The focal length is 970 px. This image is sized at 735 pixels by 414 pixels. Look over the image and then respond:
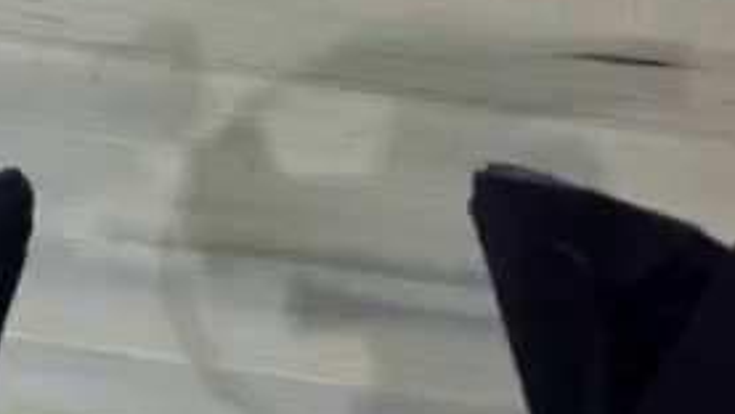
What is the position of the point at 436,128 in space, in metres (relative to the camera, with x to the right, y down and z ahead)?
(0.033, -0.039, 0.486)

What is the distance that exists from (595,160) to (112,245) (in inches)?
9.54

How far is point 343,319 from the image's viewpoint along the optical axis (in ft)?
1.615

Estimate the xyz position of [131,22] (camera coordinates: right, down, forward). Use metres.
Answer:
(-0.115, -0.090, 0.461)

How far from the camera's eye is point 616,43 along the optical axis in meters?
0.491

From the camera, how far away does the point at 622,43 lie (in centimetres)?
49.1

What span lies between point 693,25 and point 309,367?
0.833ft

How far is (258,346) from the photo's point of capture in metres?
0.489

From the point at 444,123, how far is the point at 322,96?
6.2 centimetres

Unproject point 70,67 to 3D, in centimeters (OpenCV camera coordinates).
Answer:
(-14.6, -6.8, 46.0)

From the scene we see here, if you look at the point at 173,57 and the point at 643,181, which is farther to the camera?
the point at 643,181

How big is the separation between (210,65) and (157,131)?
0.138 ft

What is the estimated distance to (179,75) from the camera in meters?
0.467

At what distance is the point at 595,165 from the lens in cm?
49.8

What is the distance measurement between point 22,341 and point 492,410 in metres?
0.237

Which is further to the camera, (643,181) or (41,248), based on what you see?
(643,181)

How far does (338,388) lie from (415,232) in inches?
3.44

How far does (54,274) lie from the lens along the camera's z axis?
472 mm

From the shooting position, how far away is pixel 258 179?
0.478m

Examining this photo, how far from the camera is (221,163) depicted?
47.5 centimetres
